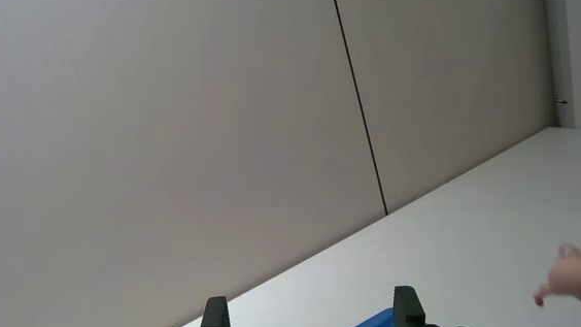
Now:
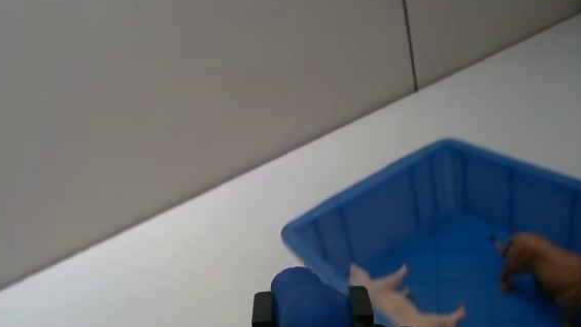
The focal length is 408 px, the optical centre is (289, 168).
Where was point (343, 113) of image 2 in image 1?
[312, 243]
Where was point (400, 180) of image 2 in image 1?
out of view
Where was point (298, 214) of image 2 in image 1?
out of view
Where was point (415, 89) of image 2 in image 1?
[385, 212]
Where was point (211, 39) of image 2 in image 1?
[174, 185]
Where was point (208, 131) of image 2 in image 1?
[171, 273]
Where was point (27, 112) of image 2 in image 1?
out of view
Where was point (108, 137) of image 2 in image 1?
[66, 288]
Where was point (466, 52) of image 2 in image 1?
[433, 173]
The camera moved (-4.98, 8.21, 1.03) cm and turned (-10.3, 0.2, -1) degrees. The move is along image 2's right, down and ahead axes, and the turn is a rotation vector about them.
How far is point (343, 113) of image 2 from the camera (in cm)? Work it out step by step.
In image 1: (312, 243)
Lens distortion: small
With the camera's turn undone = (312, 243) rotated by (10.3, -0.2, 1) degrees = (310, 169)
Shift in y = 169 - 113 = 56 px
Pixels from centre = 169 - 168 = 1 px
Depth = (focal length * move down - pixels from centre * move ahead) / shift = (408 * 8.21 - 1 * 1.03) / 56 = (3349.68 - 1.03) / 56 = 3348.65 / 56 = 59.8 cm
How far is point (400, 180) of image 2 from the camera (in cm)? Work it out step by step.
In image 1: out of view, so can't triangulate
Depth by eye: about 33.2 cm
